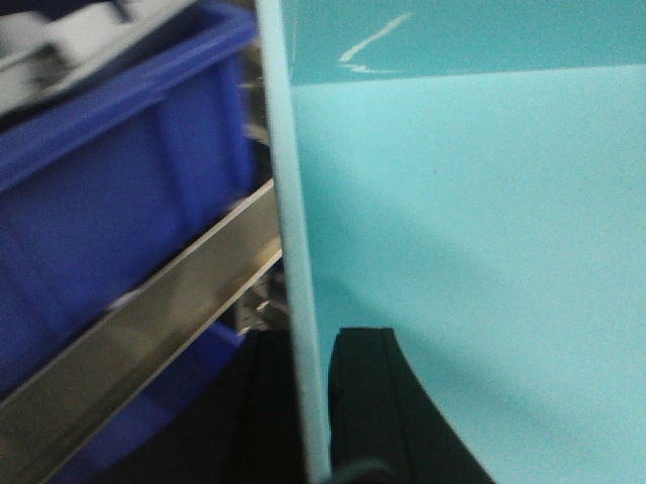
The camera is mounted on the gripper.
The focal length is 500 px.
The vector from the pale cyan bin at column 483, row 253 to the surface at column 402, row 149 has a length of five centimetres.
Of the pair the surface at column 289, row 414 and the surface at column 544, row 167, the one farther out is the surface at column 544, row 167.
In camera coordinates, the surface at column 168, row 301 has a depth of forty-two centimetres.
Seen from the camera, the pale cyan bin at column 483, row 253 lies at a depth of nineteen centimetres.
